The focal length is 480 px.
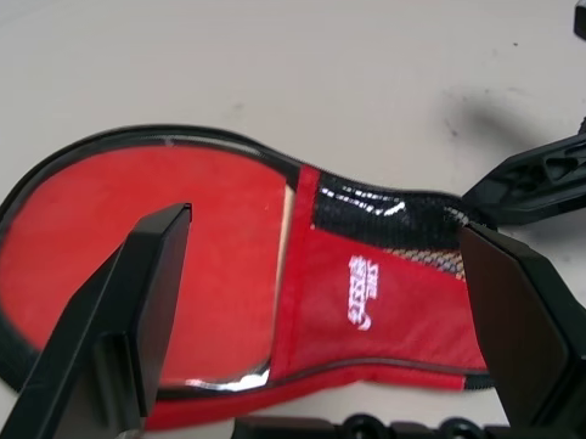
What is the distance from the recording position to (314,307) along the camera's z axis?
7.78 inches

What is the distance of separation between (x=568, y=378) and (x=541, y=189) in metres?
0.18

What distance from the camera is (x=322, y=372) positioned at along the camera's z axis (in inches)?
7.48

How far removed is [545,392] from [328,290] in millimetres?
119

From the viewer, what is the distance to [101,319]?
0.08m

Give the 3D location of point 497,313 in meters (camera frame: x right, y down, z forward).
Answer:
(0.045, 0.020, 0.106)

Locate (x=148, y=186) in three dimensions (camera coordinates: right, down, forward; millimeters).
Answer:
(-72, -17, 239)

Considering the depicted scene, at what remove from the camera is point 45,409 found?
0.06m

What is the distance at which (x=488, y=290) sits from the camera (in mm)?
111

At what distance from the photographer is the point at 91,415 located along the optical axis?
2.96 inches

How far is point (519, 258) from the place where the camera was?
10.1 centimetres

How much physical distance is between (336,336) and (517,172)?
135 mm

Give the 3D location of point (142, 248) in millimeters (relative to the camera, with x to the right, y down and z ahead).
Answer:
(-30, 6, 97)

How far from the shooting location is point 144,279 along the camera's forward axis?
0.291 ft

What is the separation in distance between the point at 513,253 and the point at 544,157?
0.532 feet

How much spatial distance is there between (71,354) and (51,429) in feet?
0.04

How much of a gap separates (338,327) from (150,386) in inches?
4.49

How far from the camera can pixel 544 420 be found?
0.286 feet
